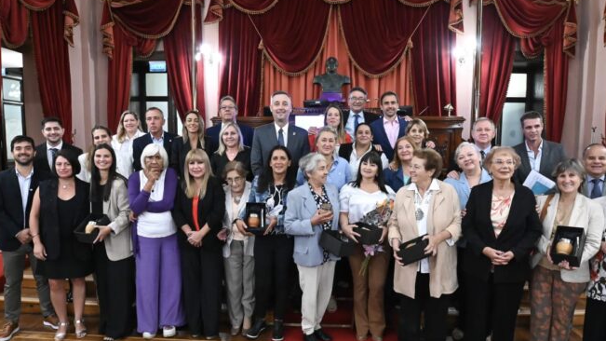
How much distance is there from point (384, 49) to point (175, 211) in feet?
17.6

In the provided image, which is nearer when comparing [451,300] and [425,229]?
[425,229]

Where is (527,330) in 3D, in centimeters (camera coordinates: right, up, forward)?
(188, -134, 334)

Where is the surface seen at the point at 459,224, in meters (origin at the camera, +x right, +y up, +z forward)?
(1.04, -0.35, 2.65)

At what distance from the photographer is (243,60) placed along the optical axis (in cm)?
754

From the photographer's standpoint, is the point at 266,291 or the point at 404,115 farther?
the point at 404,115

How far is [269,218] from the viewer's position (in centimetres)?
296

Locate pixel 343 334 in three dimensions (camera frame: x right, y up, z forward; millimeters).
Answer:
(321, -1300, 3226)

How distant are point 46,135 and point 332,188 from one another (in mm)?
2680

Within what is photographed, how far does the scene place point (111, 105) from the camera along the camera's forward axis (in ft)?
25.8

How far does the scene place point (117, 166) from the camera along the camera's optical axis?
12.8 ft

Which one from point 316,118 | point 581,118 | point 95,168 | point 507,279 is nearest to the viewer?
point 507,279

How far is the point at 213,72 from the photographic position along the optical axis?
25.4 ft

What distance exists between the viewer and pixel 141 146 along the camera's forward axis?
151 inches

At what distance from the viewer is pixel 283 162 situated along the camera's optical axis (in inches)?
118

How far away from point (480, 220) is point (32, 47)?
7.03 meters

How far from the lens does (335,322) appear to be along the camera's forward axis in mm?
3439

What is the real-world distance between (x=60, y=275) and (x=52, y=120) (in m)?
1.46

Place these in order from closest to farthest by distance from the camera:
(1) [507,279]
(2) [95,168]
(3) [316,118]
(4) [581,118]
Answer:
(1) [507,279] < (2) [95,168] < (3) [316,118] < (4) [581,118]

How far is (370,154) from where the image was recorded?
287cm

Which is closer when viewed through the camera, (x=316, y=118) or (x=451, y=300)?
(x=451, y=300)

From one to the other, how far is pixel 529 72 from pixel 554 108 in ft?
3.29

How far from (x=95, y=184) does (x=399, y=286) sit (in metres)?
2.34
